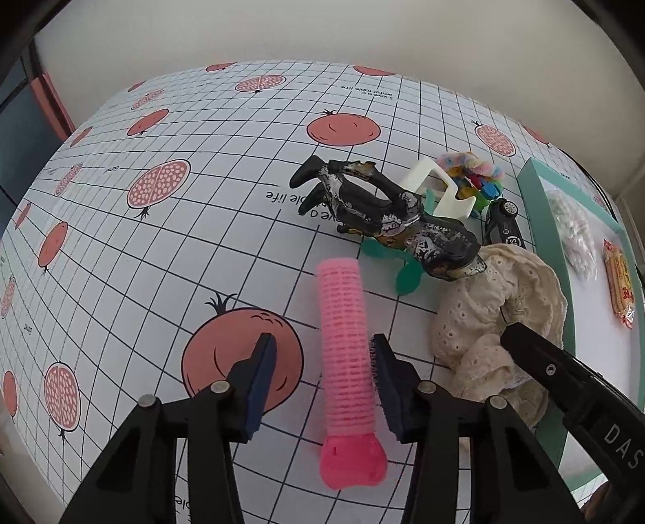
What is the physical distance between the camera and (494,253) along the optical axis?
11.3 cm

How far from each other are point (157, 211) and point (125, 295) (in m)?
0.075

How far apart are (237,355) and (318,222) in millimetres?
96

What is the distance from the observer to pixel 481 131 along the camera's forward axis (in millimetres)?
239

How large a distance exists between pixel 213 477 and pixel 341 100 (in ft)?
1.060

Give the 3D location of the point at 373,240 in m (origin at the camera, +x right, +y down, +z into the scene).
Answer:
(0.031, -0.013, 0.152)

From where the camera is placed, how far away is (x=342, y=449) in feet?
0.277

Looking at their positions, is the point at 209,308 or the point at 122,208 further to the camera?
the point at 122,208

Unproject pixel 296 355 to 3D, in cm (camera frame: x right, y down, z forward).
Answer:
(-1.4, 4.9, 12.4)

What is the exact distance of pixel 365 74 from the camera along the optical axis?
29.8 cm

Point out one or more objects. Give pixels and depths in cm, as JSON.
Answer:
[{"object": "tablecloth", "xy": [159, 249], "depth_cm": 15.5}, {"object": "pink roller", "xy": [344, 347], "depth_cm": 10.7}]

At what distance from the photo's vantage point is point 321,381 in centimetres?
11.8

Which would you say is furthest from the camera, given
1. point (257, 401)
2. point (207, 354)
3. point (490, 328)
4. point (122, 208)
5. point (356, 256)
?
point (122, 208)

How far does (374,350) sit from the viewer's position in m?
0.108

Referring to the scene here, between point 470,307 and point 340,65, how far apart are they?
1.326 ft

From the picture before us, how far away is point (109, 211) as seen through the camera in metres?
0.177

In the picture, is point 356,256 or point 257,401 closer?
point 257,401

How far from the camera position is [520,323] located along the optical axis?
0.094m
